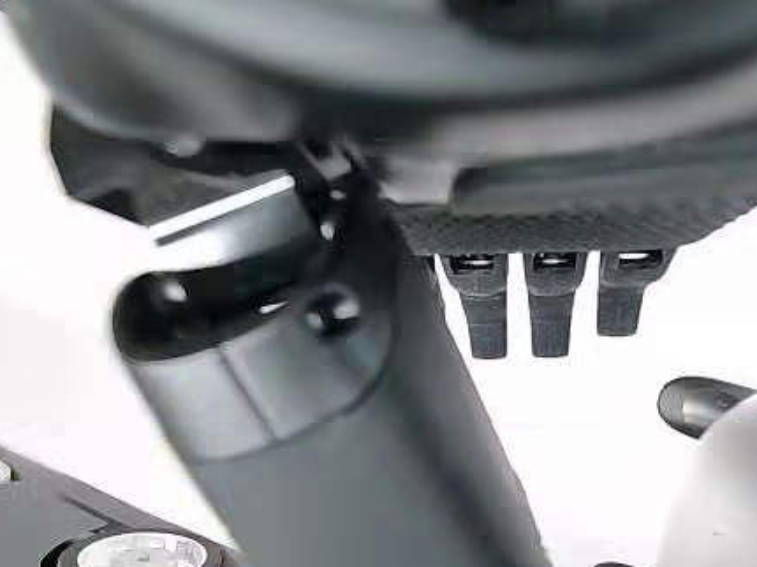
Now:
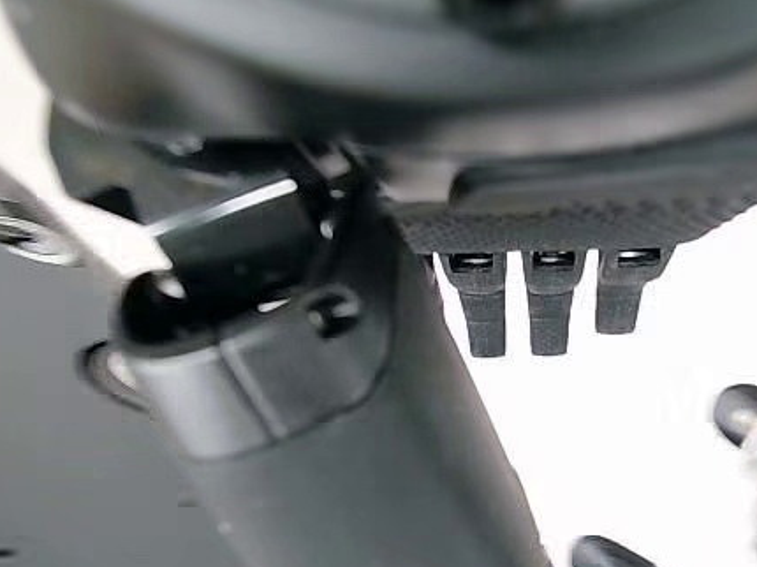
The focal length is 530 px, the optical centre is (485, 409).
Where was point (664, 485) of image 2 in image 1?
[615, 518]
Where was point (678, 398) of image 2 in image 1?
[600, 435]
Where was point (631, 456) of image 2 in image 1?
[577, 502]
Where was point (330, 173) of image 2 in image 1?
on the gripper
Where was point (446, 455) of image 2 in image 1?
on the gripper
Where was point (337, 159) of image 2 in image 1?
on the gripper
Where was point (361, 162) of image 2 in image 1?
on the gripper
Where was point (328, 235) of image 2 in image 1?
on the gripper
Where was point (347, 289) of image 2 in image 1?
on the gripper
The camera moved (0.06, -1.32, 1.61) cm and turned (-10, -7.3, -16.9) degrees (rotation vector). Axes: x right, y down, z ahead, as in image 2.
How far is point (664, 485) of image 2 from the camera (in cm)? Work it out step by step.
In image 1: (615, 518)
Lens distortion: small
With the camera's turn undone = (615, 518) rotated by (10, 7.3, 16.9) degrees = (659, 471)
Disparity in y = 471 - 485 = -14 px
Pixels from centre = 471 - 409 = 62 px
Depth = (focal length * move down - pixels from centre * move ahead) / disparity = (530 * (-1.32) - 62 * 1.61) / (-14) = (-699.6 - 99.82) / (-14) = -799.42 / (-14) = 57.1 cm
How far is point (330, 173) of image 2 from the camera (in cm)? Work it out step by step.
In image 1: it moves with the camera, so can't triangulate
Depth by eye ≈ 6.0 cm
